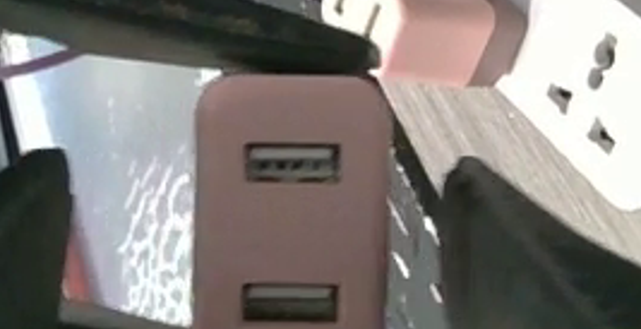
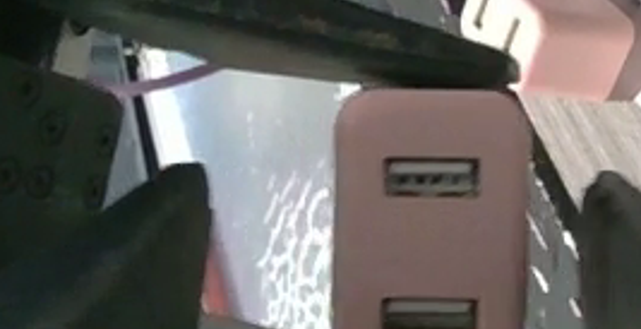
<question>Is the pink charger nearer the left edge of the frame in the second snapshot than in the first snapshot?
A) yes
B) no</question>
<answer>B) no</answer>
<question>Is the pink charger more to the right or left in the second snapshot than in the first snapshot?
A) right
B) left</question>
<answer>A) right</answer>
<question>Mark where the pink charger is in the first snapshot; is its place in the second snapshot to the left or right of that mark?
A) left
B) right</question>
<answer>B) right</answer>
